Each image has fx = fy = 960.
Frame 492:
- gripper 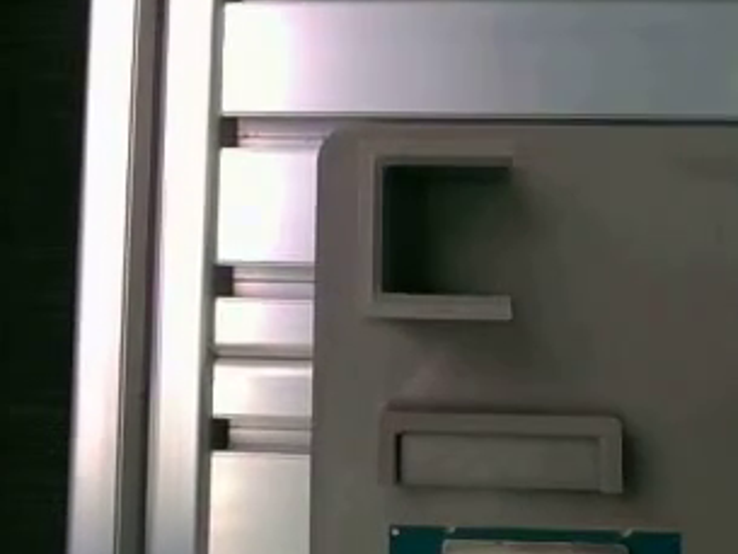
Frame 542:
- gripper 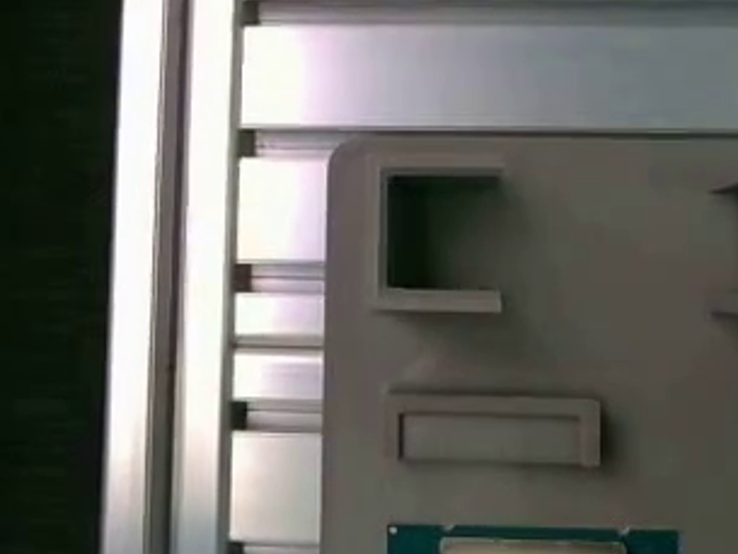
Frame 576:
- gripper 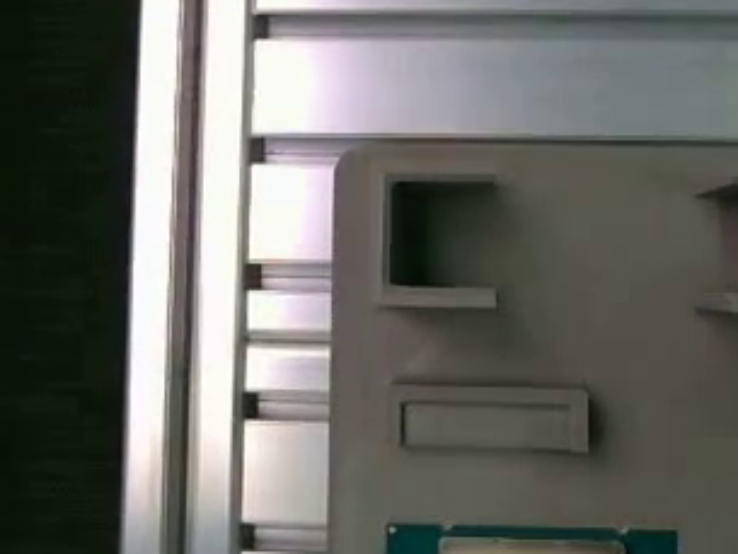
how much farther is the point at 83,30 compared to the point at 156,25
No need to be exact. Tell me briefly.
Just about 0.79 m.
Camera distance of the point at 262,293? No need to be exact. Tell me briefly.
It's about 0.30 m away.
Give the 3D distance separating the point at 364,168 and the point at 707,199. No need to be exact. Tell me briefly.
Straight line: 0.10 m.
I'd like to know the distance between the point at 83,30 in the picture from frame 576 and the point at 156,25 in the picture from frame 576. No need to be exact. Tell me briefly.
0.86 m or so.
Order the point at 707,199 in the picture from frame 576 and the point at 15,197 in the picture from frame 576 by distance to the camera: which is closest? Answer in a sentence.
The point at 707,199 in the picture from frame 576 sits closer.
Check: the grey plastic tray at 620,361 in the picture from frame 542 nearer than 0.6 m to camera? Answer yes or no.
yes
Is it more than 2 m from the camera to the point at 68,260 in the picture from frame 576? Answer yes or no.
no
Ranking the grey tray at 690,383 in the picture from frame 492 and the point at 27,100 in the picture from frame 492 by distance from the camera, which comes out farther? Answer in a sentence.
It would be the point at 27,100 in the picture from frame 492.
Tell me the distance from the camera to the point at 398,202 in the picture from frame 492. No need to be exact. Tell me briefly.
Estimated at 0.24 m.
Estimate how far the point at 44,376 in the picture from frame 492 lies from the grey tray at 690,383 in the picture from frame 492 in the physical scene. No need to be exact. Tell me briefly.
Roughly 0.92 m.
